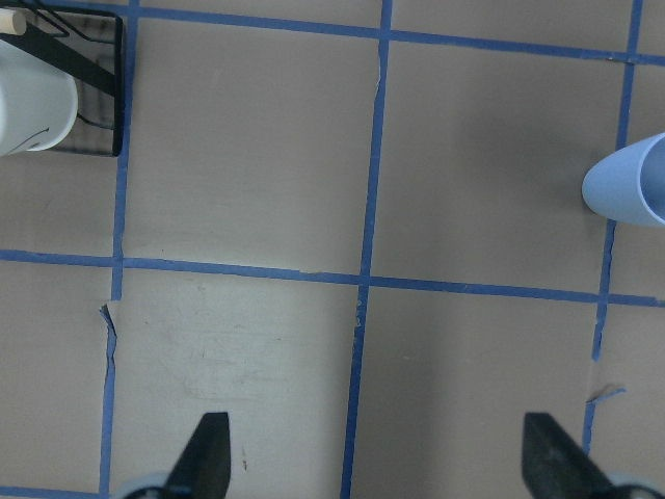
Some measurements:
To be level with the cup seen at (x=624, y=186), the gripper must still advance 25 centimetres.
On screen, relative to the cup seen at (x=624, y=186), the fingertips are lower.
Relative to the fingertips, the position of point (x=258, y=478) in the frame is lower.
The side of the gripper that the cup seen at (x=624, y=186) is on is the right.
